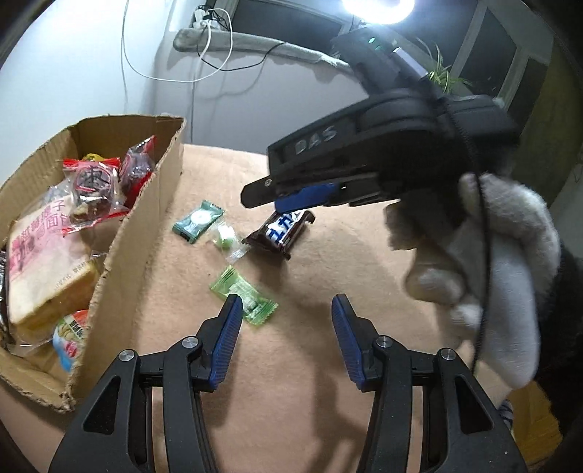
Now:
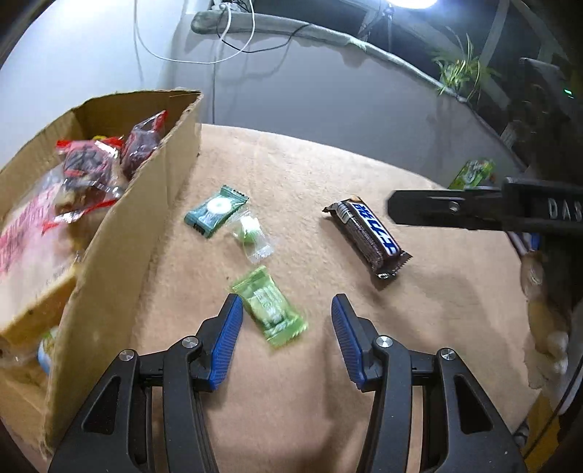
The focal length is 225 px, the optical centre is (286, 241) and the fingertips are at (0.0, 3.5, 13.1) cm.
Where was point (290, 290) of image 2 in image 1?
[261, 284]
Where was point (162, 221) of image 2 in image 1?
[156, 230]
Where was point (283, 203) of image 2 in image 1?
[254, 215]
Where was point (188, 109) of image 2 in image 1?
[175, 136]
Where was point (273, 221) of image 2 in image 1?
[245, 230]
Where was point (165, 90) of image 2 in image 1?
[153, 115]
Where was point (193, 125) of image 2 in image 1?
[178, 148]
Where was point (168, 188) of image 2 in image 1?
[160, 203]
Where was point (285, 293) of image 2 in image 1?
[256, 286]
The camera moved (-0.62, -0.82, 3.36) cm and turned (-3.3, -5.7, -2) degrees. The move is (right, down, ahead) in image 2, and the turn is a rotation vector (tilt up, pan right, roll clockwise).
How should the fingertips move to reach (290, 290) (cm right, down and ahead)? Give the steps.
Same point in image 1: (261, 284)
Lens distortion: small
Corrected for the turn = (261, 284) rotated by (3.3, 5.7, 2) degrees = (282, 270)
Parallax in y = 270 - 290 = -20 px
Pixels from centre = 270 - 241 = 29 px
Depth = (focal length * move down - pixels from centre * move ahead) / parallax = (225 * (-0.82) - 29 * 3.36) / (-20) = (-184.5 - 97.44) / (-20) = -281.94 / (-20) = 14.1 cm
Right of the camera = (x - centre x) * depth / focal length = (290 - 286) * 14.1 / 225 = 0.3 cm
Down from the camera = (y - centre y) * depth / focal length = (290 - 241) * 14.1 / 225 = 3.1 cm
From the fingertips = (right, down, depth) - fingertips = (0.3, 3.1, 14.1) - (0.0, 3.5, 13.1) = (0.3, -0.4, 1.0) cm
Would the fingertips close on that exact spot? maybe
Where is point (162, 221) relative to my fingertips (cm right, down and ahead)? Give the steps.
Same point in image 1: (156, 230)
Lens distortion: too large to triangulate
Depth by eye ≈ 13.0 cm
Right of the camera ≈ -8.1 cm
Down from the camera ≈ -1.3 cm
From the fingertips = (right, down, depth) - fingertips = (-8.1, -1.3, 13.0) - (0.0, 3.5, 13.1) = (-8.1, -4.8, -0.1) cm
Would the fingertips close on that exact spot? no
